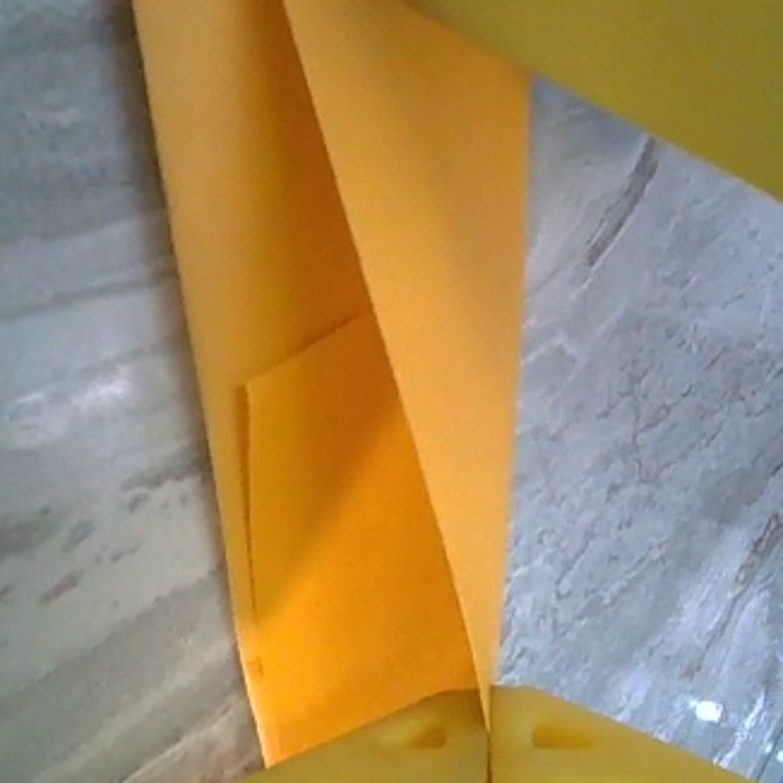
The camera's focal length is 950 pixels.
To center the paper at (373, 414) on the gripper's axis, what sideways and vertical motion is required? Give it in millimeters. Go 10 mm left and 31 mm up.
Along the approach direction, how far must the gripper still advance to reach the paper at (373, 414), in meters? About 0.011 m along the axis.
